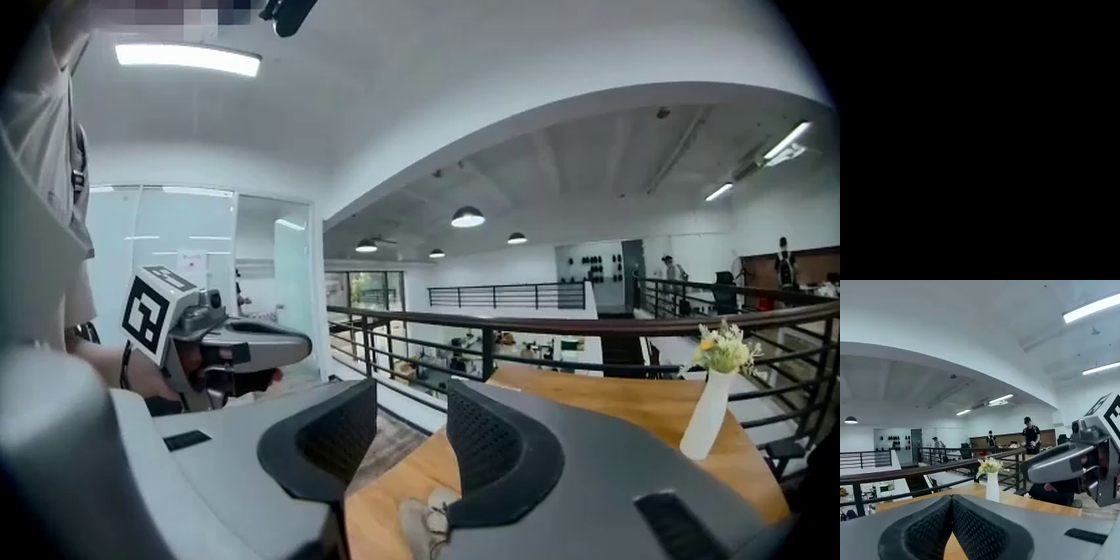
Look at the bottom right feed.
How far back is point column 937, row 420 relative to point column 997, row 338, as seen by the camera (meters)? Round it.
approx. 4.5 metres
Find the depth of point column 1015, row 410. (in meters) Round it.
approx. 6.7 metres
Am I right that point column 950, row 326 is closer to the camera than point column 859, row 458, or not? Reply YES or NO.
YES
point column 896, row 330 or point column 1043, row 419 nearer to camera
point column 896, row 330
